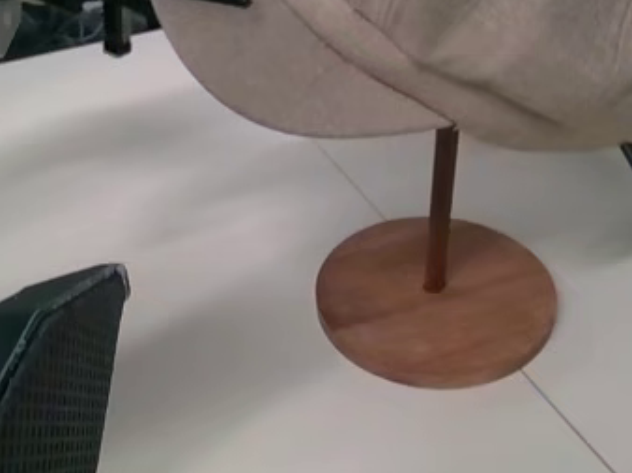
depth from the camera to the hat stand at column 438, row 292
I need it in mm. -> 436 millimeters
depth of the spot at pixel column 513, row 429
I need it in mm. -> 362 millimeters
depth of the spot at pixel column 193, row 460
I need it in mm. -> 352 millimeters
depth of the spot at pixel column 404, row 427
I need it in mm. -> 368 millimeters
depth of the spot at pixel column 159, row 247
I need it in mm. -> 492 millimeters
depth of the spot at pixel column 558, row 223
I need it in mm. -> 498 millimeters
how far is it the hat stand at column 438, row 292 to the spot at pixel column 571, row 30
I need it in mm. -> 191 millimeters
